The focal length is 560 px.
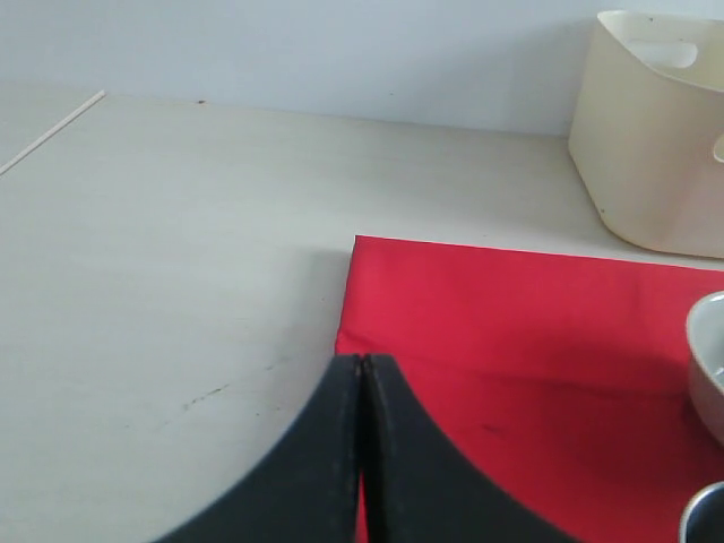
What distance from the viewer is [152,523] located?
26.3 centimetres

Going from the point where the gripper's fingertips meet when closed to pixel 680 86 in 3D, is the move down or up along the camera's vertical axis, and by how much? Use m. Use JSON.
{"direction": "up", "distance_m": 0.146}

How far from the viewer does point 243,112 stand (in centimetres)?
66.8

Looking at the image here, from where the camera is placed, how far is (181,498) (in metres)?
0.273

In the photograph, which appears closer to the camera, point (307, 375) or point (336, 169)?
point (307, 375)

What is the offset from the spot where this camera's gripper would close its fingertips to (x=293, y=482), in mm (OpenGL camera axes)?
(-10, 2, 49)

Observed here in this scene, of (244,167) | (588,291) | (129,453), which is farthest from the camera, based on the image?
(244,167)

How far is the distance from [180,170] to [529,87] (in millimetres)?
397

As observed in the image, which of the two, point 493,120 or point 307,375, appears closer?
point 307,375

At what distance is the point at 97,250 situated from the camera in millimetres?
431

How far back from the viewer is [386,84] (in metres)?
0.652

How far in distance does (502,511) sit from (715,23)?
673 millimetres

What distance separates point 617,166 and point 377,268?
0.778 feet

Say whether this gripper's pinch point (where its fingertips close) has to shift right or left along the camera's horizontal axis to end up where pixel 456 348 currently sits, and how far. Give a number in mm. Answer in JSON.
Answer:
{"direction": "right", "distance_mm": 59}

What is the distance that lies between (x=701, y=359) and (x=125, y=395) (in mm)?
310

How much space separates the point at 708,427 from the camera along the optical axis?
308 mm

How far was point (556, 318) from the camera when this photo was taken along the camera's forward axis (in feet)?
1.240

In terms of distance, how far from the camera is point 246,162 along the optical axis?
22.27 inches

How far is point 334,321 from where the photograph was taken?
38.0 centimetres

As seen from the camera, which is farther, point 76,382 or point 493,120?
point 493,120

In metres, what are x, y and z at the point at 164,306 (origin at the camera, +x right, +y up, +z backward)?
(-0.134, -0.041, -0.384)

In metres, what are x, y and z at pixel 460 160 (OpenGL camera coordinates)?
(0.109, 0.094, -0.603)

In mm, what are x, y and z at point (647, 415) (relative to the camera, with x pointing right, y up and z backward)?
(164, -96, -320)

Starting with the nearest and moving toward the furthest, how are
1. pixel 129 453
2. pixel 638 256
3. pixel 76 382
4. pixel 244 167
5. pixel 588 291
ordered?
pixel 129 453 < pixel 76 382 < pixel 588 291 < pixel 638 256 < pixel 244 167

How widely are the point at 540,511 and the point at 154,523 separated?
183mm

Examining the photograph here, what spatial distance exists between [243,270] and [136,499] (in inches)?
7.16

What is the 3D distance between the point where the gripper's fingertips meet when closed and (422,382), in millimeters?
219
